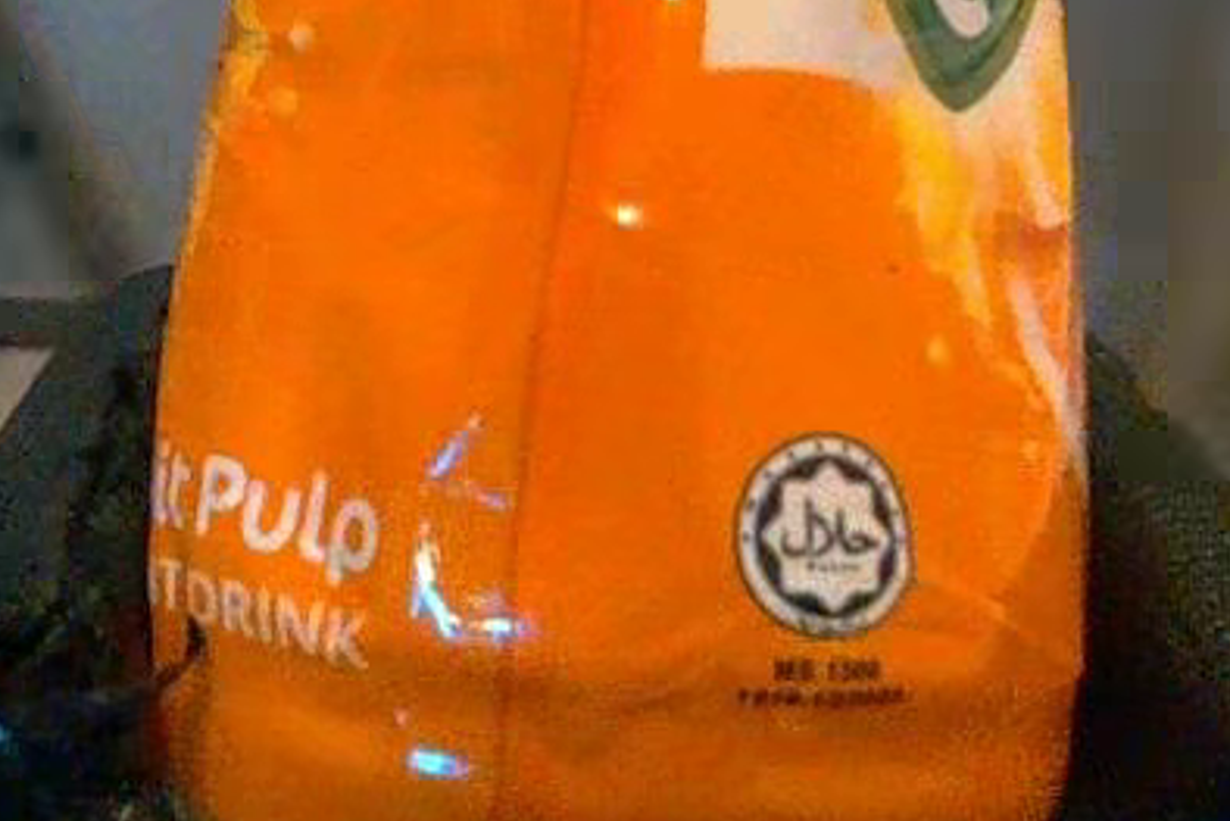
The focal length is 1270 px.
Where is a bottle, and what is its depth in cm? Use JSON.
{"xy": [625, 457], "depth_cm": 5.7}
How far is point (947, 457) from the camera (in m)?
0.060
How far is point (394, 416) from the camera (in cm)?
5.9
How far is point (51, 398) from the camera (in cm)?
7.2
